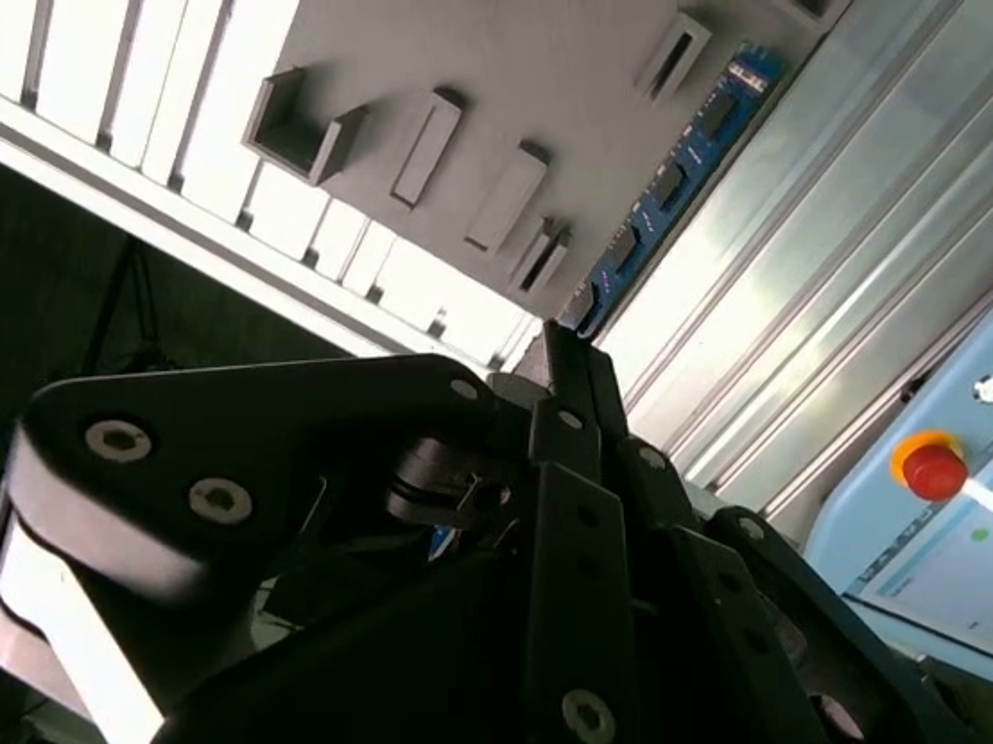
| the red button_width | 3 cm |
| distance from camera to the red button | 36 cm |
